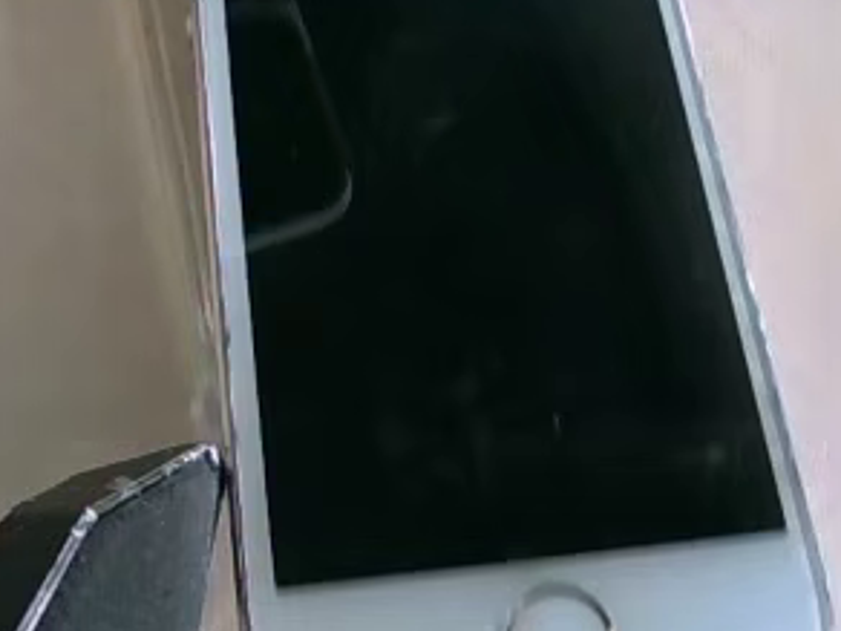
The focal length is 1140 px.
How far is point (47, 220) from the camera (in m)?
0.123
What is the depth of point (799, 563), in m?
0.117
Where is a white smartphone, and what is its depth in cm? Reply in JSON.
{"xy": [522, 517], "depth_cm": 11.0}
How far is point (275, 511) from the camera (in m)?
0.105
